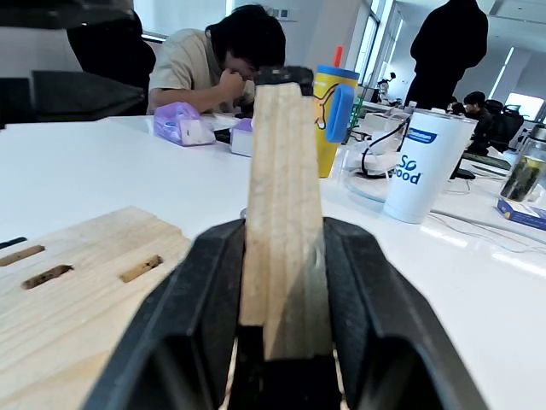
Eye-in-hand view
<question>How far does the surface at (163, 153) lie from the point of view of this shot? No need to be exact.</question>
<answer>54 centimetres</answer>
<question>distance from camera to the surface at (252, 237)? No need to be exact.</question>
<answer>9 centimetres</answer>
<question>how far away is the surface at (485, 165) from the camera in this shot
No need to be exact.</question>
<answer>104 centimetres</answer>
<question>dist the surface at (496, 210) to the surface at (252, 237)? No need to be exact.</question>
<answer>69 centimetres</answer>
<question>How far is the surface at (485, 165) located from the surface at (113, 232)? No need to be exact.</question>
<answer>130 centimetres</answer>
<question>Say which is more distant from the camera: the surface at (496, 210) or the surface at (113, 232).</question>
<answer>the surface at (496, 210)</answer>
<question>What is the depth value of the surface at (182, 137)? No need to be exact.</question>
<answer>59 centimetres</answer>
<question>What's the distance from my viewpoint to the surface at (311, 137)? No need to be exact.</question>
<answer>12 centimetres</answer>
